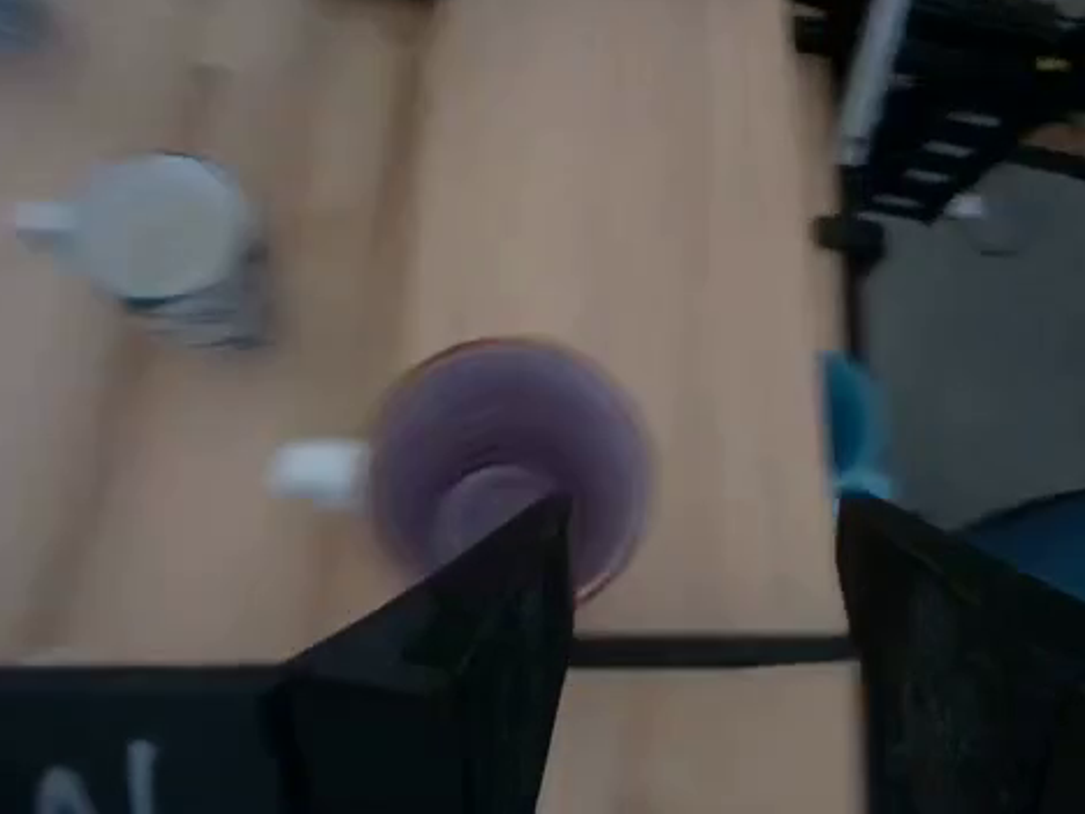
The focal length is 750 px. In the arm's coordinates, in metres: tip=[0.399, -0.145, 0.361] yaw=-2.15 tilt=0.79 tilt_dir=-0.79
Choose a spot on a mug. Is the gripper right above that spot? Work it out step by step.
Mug: at (154, 233)
Where the gripper would land: (543, 689)
Error right in the picture ≈ -0.211 m
Error up in the picture ≈ 0.199 m
Picture right, in the arm's axes = (cos(yaw), sin(yaw)) = (cos(-2.15), sin(-2.15)) = (-0.547, -0.837)
Picture up, in the arm's axes = (-sin(yaw), cos(yaw)) = (0.837, -0.547)
Move = error right × picture right + error up × picture up = -0.211 × (-0.547, -0.837) + 0.199 × (0.837, -0.547) = (0.282, 0.068) m
Goal = tip + move = (0.399, -0.145) + (0.282, 0.068) = (0.681, -0.077) m
Length of the move = √(0.282² + 0.068²) = 0.290 m
Lined up (within 0.02 m)? 0.290 ≥ 0.02, so no
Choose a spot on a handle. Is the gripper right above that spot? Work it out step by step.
Handle: at (314, 474)
Where the gripper would land: (543, 689)
Error right in the picture ≈ -0.090 m
Error up in the picture ≈ 0.048 m
Picture right, in the arm's axes = (cos(yaw), sin(yaw)) = (cos(-2.15), sin(-2.15)) = (-0.547, -0.837)
Picture up, in the arm's axes = (-sin(yaw), cos(yaw)) = (0.837, -0.547)
Move = error right × picture right + error up × picture up = -0.090 × (-0.547, -0.837) + 0.048 × (0.837, -0.547) = (0.089, 0.049) m
Goal = tip + move = (0.399, -0.145) + (0.089, 0.049) = (0.488, -0.096) m
Length of the move = √(0.089² + 0.049²) = 0.102 m
Lined up (within 0.02 m)? 0.102 ≥ 0.02, so no
